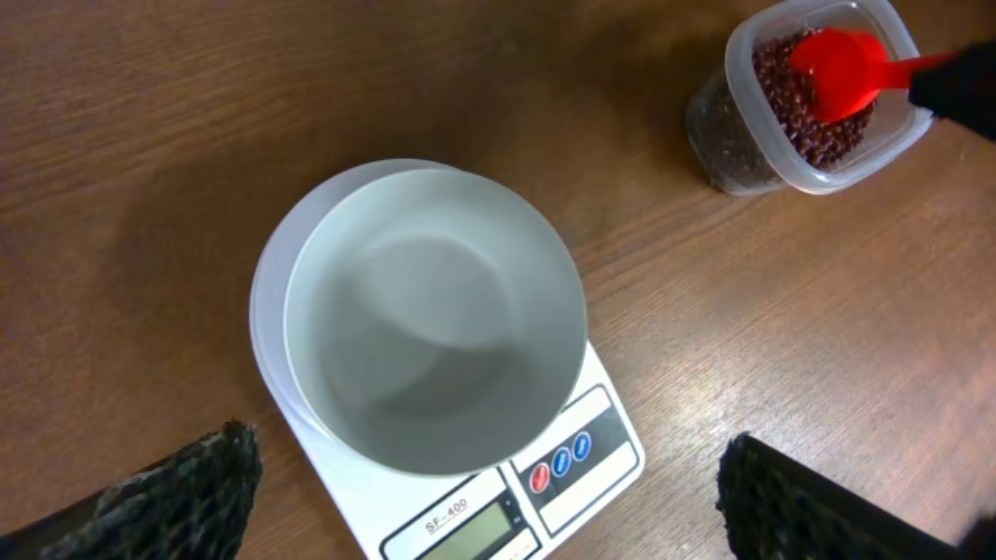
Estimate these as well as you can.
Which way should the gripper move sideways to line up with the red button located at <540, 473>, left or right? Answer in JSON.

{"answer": "right"}

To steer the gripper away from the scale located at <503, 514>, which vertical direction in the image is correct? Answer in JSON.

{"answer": "up"}

